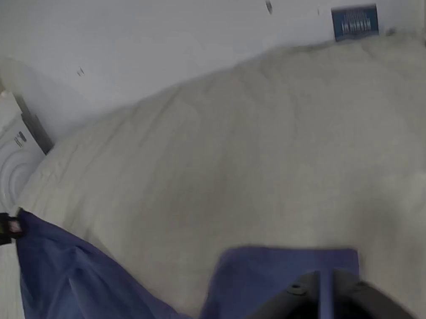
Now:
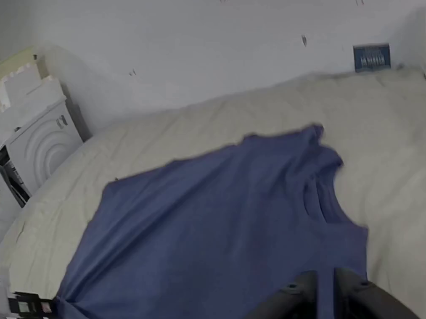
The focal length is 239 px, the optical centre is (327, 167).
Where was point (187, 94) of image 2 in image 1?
[140, 87]
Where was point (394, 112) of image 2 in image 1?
[394, 100]
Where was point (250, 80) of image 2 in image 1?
[208, 62]
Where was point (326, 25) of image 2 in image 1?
out of view
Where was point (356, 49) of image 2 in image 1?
[335, 12]
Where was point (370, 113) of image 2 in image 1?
[358, 102]
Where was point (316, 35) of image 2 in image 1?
out of view
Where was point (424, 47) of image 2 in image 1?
[419, 9]
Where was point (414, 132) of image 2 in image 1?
out of view
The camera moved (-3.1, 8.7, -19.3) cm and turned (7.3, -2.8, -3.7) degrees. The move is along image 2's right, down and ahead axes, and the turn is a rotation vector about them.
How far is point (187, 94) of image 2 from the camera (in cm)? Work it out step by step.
In image 1: (140, 87)
Lens distortion: too large to triangulate
Estimated depth ≈ 109.6 cm
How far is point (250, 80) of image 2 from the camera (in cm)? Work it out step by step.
In image 1: (208, 62)
Lens distortion: too large to triangulate
Estimated depth ≈ 109.5 cm
